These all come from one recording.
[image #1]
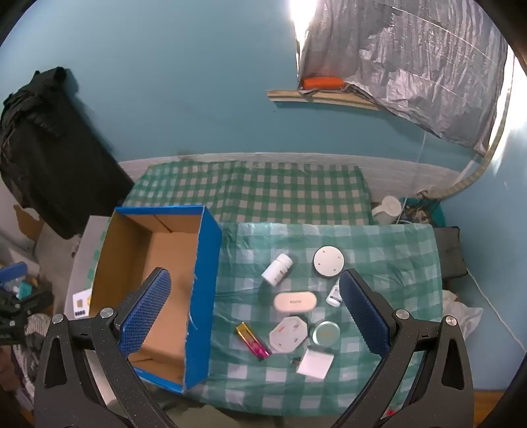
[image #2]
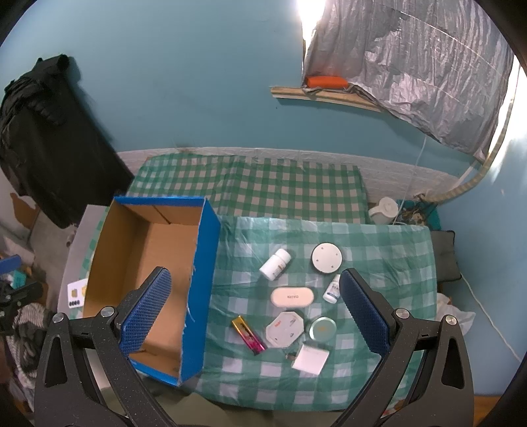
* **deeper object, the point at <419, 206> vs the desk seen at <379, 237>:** The point at <419, 206>.
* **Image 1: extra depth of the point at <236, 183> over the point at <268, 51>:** 40.1 cm.
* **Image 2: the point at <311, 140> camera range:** 82.3 cm.
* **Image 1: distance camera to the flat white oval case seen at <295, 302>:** 31.7 cm.
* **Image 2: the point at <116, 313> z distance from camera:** 6.3 cm.
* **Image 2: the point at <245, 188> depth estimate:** 87.4 cm.
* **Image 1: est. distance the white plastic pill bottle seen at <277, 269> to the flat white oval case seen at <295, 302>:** 6.6 cm.
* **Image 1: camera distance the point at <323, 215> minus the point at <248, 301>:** 44.1 cm.
